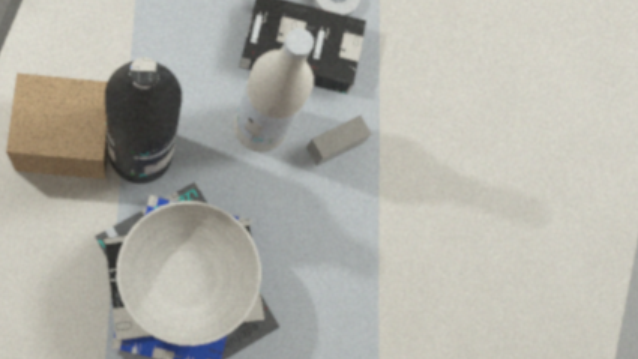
Q1. Depth estimate for the bowl at 188,272, please. No need to be exact.
A1. 1.14 m

Q2. Which is closest to the camera between the bottle at 275,93 and the block at 338,140?
A2. The bottle

Q3. the depth at the box at 59,126? No need to be exact.
A3. 1.09 m

Q4. What depth would a depth sensor at the camera report for the spot at 17,104? No need to be exact.
A4. 1.09 m

